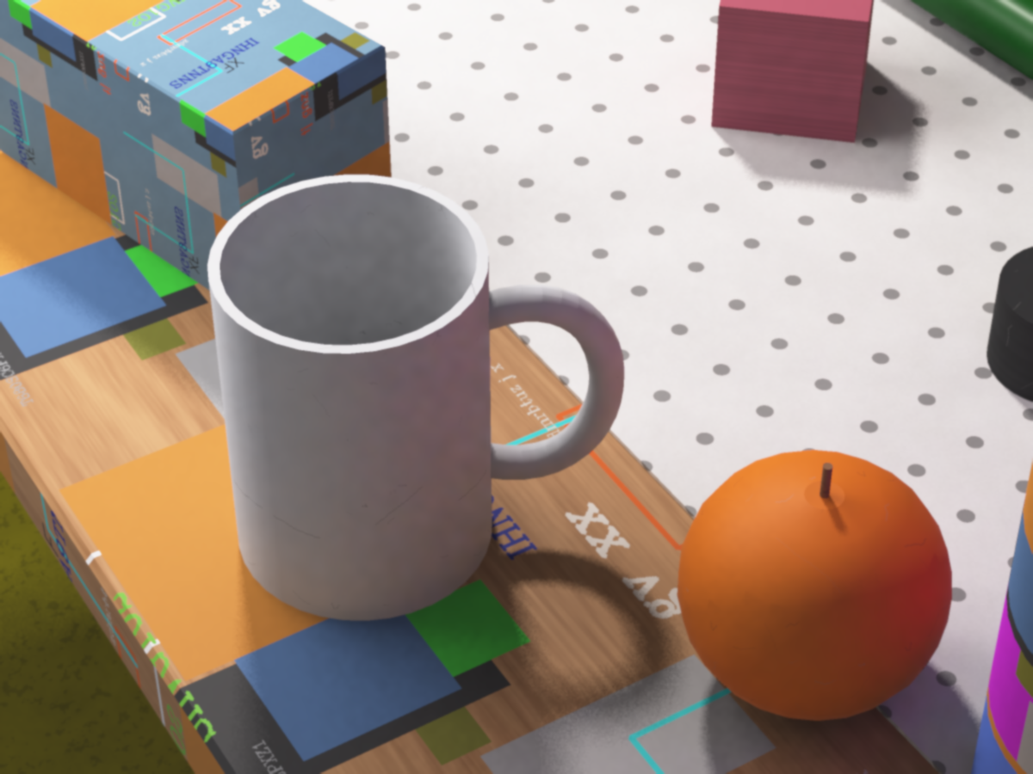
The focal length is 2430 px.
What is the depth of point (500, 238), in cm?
79.0
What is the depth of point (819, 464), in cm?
62.0
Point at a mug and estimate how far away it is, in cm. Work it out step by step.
Location: (384, 419)
Edge pixels: (400, 180), (447, 595)
Size in pixels = √((447 - 400)² + (595 - 180)²) = 418 px
True size ≈ 11.6 cm
Depth = focal length × true size / size in pixels = 2430 × 11.6 / 418 = 67.4 cm
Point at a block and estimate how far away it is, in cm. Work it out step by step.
Location: (791, 66)
Edge pixels: (716, 55), (865, 71)
Size in pixels = √((865 - 716)² + (71 - 55)²) = 150 px
True size ≈ 5.0 cm
Depth = focal length × true size / size in pixels = 2430 × 5.0 / 150 = 81.0 cm
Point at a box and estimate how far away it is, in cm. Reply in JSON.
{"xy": [187, 108], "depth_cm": 72.4}
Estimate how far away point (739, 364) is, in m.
0.744
